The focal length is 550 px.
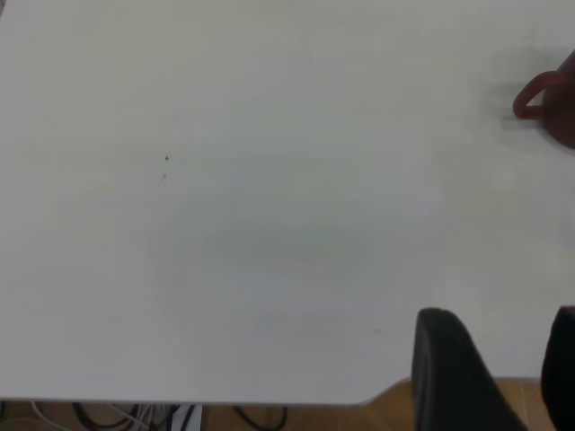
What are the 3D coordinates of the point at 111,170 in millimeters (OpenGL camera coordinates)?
(-185, 53, -563)

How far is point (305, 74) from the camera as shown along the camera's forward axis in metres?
0.61

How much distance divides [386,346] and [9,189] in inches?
15.68

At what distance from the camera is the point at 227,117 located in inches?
23.17

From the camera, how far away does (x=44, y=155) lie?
573 mm

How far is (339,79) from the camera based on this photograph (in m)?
0.61

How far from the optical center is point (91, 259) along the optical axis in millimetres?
518

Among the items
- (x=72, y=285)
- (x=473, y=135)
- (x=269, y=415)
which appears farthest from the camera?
(x=269, y=415)

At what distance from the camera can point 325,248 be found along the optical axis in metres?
0.52

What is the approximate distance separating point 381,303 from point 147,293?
21.1 cm

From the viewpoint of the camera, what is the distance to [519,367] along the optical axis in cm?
45.8

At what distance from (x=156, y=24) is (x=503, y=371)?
526mm

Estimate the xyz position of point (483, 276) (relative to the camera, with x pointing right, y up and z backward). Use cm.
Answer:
(17.0, -4.9, -49.7)

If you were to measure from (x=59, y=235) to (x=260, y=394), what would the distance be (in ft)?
0.81

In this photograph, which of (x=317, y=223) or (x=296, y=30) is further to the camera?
(x=296, y=30)

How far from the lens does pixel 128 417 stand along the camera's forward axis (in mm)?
1472

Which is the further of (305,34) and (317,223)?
(305,34)

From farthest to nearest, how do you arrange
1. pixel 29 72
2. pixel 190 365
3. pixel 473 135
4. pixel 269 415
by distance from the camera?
1. pixel 269 415
2. pixel 29 72
3. pixel 473 135
4. pixel 190 365

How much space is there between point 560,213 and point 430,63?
8.44 inches

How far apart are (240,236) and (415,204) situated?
172mm

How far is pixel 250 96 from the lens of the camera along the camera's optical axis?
0.60 m

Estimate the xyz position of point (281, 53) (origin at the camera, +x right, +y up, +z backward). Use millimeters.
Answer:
(-14, 192, -627)

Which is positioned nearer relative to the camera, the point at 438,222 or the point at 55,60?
the point at 438,222
